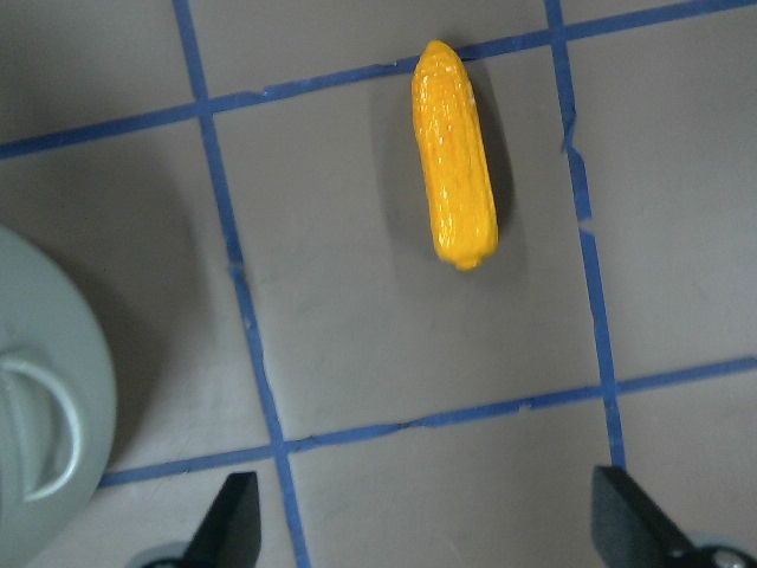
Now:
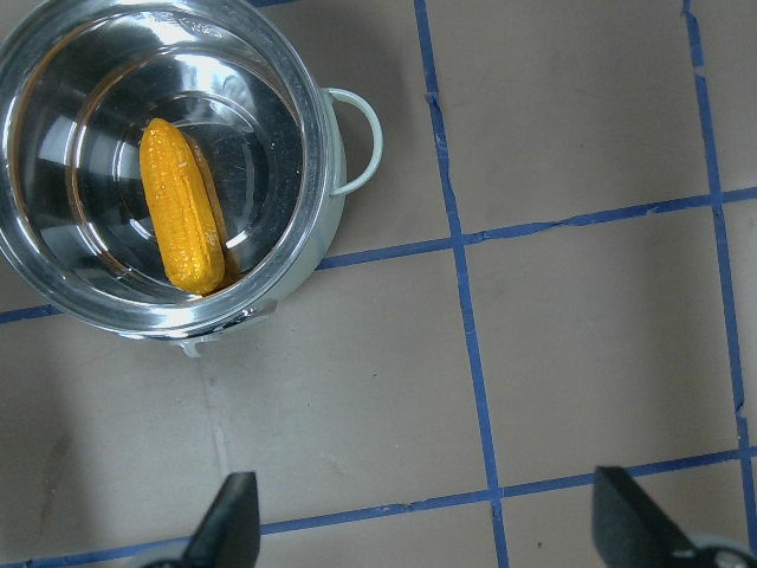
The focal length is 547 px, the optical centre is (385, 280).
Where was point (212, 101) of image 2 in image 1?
out of view
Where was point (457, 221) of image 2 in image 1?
[277, 425]
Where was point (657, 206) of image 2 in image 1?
[531, 401]
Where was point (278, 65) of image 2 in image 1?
out of view
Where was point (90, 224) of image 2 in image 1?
out of view
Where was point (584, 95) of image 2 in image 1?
[434, 264]
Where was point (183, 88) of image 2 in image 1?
out of view
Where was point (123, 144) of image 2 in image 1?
out of view
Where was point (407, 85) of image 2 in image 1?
[202, 256]
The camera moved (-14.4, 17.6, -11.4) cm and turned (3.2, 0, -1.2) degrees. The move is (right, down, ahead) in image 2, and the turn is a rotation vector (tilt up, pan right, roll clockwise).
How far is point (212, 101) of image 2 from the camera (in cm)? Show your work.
In image 1: out of view, so can't triangulate
Estimated depth ≈ 44.9 cm
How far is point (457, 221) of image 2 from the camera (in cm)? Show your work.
In image 1: (277, 425)
Lens distortion: small
Corrected for the turn = (277, 425) rotated by (-3.2, 0, 1.2) degrees = (272, 456)
Shift in y = 456 - 221 = 235 px
Pixels from centre = 456 - 280 = 176 px
Depth = (focal length · move down - pixels from centre · move ahead) / shift = (547 · 17.6 - 176 · (-11.4)) / 235 = (9627.2 - (-2006.4)) / 235 = 11633.6 / 235 = 49.5 cm
